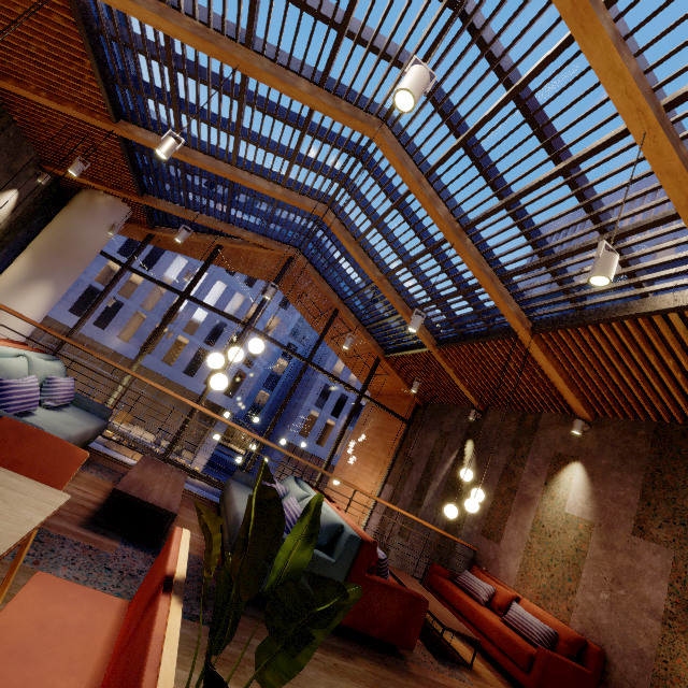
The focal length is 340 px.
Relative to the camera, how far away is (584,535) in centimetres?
545

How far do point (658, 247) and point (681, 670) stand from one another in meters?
4.84

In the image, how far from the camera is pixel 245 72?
4.73 metres

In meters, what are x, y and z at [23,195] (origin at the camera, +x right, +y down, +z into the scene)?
(-7.64, -3.55, 8.20)

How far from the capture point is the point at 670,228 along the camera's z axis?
3773 mm

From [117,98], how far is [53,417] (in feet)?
18.7

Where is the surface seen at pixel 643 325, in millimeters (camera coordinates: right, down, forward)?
(3964, -249, 4555)

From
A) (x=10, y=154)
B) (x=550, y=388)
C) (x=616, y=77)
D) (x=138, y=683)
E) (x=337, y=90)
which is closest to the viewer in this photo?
(x=138, y=683)

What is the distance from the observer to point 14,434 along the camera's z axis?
1786mm

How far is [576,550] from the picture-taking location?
17.8ft

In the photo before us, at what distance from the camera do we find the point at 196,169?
25.4 feet

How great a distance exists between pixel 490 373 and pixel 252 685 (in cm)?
700

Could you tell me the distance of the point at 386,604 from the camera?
3469mm

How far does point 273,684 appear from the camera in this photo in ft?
3.75

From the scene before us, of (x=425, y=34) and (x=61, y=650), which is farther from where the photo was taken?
(x=425, y=34)

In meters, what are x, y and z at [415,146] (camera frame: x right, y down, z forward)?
(1.15, -3.17, 5.54)

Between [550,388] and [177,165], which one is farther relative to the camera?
[177,165]

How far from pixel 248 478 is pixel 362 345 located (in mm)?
7495

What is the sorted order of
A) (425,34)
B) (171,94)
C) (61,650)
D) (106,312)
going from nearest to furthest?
(61,650) → (425,34) → (171,94) → (106,312)

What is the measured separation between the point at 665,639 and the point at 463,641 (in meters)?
2.43

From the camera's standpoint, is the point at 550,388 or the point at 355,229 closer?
the point at 550,388

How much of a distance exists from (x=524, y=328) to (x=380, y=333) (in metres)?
4.85

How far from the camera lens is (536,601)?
551cm
